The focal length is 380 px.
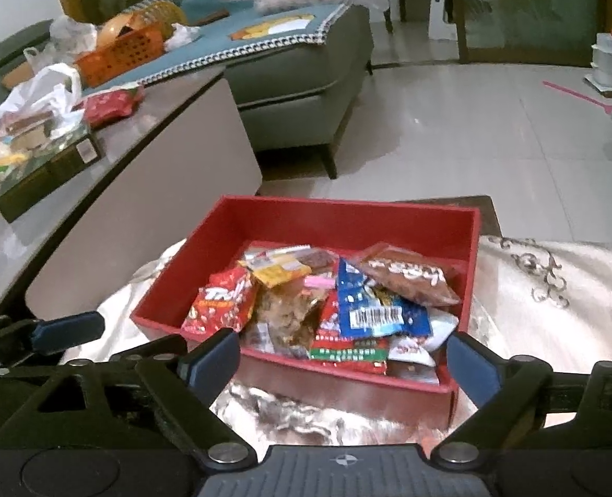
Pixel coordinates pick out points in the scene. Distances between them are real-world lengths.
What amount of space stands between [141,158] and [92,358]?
0.987ft

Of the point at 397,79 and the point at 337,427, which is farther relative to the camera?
the point at 397,79

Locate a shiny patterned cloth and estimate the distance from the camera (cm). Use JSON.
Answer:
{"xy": [572, 312], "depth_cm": 29.4}

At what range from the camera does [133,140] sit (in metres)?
0.53

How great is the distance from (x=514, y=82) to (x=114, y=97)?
4.655 feet

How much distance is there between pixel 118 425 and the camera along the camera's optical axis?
60mm

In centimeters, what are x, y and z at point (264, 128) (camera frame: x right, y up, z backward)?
(-10.7, 29.9, -93.9)

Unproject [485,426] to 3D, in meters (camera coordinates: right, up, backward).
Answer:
(0.032, -0.033, -0.060)

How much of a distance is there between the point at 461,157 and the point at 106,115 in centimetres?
88.2

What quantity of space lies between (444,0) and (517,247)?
202.2 centimetres

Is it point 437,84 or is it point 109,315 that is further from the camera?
point 437,84

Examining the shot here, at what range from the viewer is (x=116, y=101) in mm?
663

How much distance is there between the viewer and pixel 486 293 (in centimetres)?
34.1

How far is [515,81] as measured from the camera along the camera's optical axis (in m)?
1.31

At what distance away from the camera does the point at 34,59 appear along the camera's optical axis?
111.9 cm

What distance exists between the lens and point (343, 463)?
54 mm

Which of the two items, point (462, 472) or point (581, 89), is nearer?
point (462, 472)

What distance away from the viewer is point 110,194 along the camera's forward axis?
49.3cm
